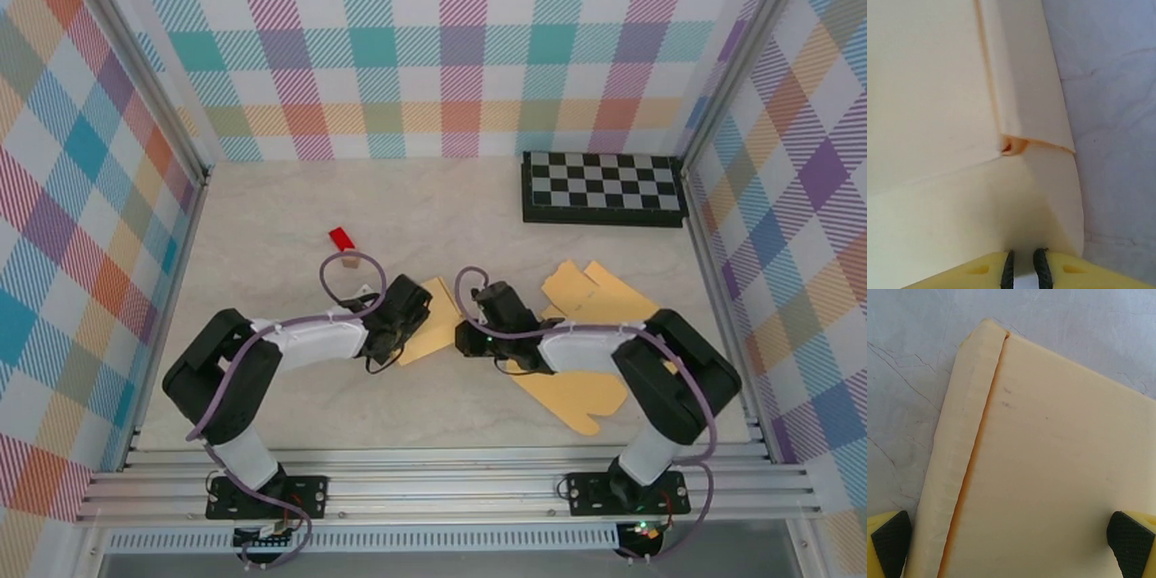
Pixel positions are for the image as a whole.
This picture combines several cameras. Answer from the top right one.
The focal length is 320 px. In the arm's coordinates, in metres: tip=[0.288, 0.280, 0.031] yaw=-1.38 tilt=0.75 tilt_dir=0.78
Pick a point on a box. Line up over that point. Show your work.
Box: pixel (910, 72)
Going straight down, the gripper lands at: (1025, 269)
Error right in the picture ≈ -0.025 m
Error up in the picture ≈ 0.056 m
Picture right, in the arm's axes = (cos(yaw), sin(yaw)) = (cos(-1.38), sin(-1.38)) = (0.190, -0.982)
Picture up, in the arm's axes = (-sin(yaw), cos(yaw)) = (0.982, 0.190)
Move = error right × picture right + error up × picture up = -0.025 × (0.190, -0.982) + 0.056 × (0.982, 0.190) = (0.050, 0.035) m
New position = tip + move = (0.288, 0.280) + (0.050, 0.035) = (0.338, 0.315) m
Length of the move = √(0.050² + 0.035²) = 0.061 m
Lined up before the move (within 0.02 m)? 0.061 ≥ 0.02, so no
